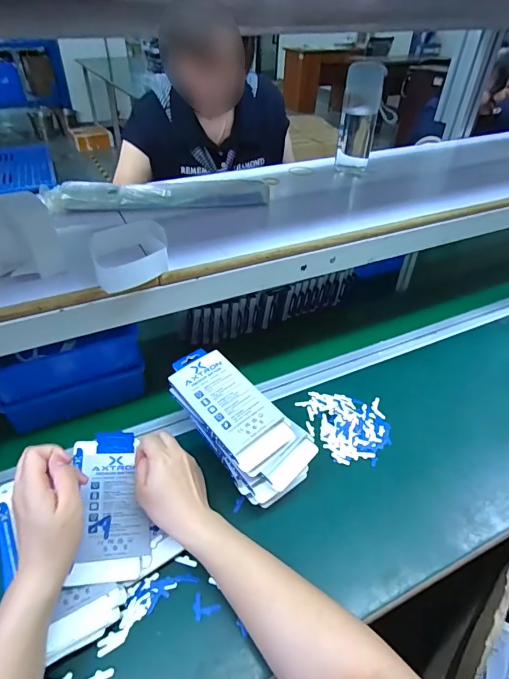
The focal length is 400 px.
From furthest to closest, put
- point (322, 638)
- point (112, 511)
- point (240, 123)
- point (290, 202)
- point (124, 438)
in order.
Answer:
point (240, 123), point (290, 202), point (124, 438), point (112, 511), point (322, 638)

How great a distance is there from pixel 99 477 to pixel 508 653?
811 millimetres

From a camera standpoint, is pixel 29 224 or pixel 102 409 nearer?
pixel 29 224

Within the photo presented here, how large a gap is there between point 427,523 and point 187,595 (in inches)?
11.45

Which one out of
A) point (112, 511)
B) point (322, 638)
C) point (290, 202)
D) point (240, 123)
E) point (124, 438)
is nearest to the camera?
point (322, 638)

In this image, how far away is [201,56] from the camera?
810 millimetres

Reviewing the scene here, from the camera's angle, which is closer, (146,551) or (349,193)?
(146,551)

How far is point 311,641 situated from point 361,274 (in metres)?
0.645

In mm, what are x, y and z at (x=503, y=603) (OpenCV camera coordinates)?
(290, 308, 469)

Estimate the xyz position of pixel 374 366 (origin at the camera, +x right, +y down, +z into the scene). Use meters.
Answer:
(0.202, 0.047, 0.686)

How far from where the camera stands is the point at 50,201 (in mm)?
571

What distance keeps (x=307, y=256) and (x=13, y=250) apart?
34.2cm

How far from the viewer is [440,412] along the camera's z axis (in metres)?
0.627

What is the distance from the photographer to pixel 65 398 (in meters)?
0.552

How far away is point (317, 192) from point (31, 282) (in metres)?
0.501

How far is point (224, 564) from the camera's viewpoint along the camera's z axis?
15.45 inches

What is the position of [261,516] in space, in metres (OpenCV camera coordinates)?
(0.008, 0.214, 0.480)

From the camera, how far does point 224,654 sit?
37.5 cm

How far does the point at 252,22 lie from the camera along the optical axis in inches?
31.82

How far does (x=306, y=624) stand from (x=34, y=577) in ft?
0.784

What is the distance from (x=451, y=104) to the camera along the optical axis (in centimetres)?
94.0

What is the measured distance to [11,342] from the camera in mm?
431
